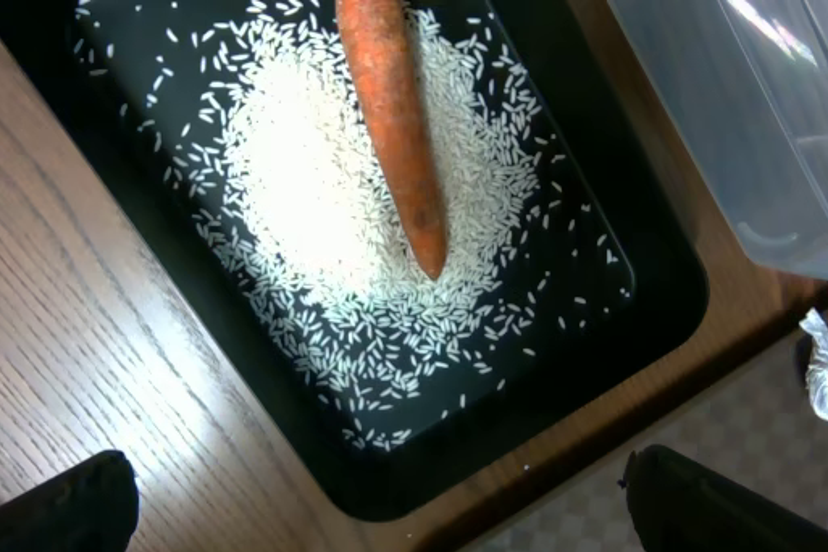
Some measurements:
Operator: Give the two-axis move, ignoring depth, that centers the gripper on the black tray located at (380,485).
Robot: Right: 0.1 inches and down: 4.7 inches.
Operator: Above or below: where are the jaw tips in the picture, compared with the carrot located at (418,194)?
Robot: Below.
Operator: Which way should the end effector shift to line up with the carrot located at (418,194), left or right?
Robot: Right.
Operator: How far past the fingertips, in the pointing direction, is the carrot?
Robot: Approximately 5.9 inches.
